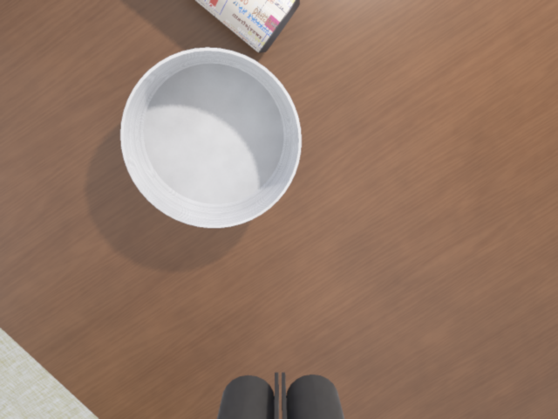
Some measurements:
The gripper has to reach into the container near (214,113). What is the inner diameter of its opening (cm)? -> Approx. 13.5 centimeters
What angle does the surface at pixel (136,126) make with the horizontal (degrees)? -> Approx. 85°
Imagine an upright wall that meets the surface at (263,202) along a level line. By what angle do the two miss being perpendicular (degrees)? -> Approx. 85°
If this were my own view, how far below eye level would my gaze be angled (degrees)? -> Approx. 72°
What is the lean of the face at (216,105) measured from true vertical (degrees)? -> Approx. 90°
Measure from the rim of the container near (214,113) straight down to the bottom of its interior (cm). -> Approx. 5.1 centimeters
